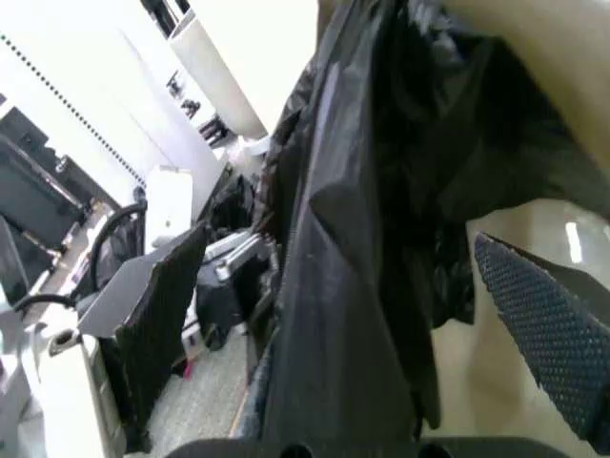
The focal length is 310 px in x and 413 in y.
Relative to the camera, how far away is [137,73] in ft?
3.391

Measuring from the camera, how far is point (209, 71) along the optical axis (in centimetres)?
104.8

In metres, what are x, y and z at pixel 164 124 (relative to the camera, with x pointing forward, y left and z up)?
(1.130, 0.500, 0.292)

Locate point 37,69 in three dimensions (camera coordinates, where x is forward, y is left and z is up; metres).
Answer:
(0.812, 0.697, 0.321)

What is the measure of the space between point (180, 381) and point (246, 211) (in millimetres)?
464

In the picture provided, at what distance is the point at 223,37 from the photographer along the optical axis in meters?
0.691

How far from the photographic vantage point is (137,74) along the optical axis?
103.3 centimetres

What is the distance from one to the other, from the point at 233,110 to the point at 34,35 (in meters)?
0.566

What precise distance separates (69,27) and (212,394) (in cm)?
86.6

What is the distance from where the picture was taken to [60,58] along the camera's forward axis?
2.784 feet

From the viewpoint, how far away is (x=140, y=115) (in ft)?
3.445

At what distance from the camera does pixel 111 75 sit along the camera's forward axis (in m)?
0.963

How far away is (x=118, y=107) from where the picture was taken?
0.987 metres

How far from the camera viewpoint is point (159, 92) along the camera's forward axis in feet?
3.615

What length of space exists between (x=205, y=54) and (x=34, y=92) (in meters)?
0.470

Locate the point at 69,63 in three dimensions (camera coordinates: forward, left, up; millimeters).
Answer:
(866, 655, 355)
